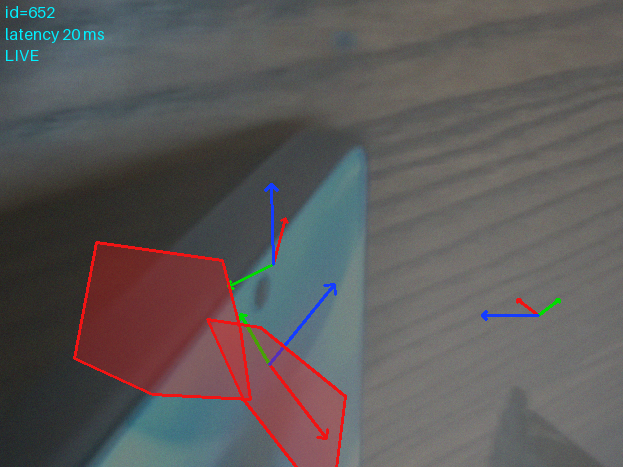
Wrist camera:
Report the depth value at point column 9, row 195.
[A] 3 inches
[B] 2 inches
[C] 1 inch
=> [A] 3 inches
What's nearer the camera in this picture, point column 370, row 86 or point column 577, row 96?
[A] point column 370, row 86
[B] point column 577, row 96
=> [A] point column 370, row 86
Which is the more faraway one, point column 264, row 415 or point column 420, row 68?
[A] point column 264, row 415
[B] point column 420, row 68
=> [B] point column 420, row 68
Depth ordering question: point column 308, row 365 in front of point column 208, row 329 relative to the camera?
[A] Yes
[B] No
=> [B] No
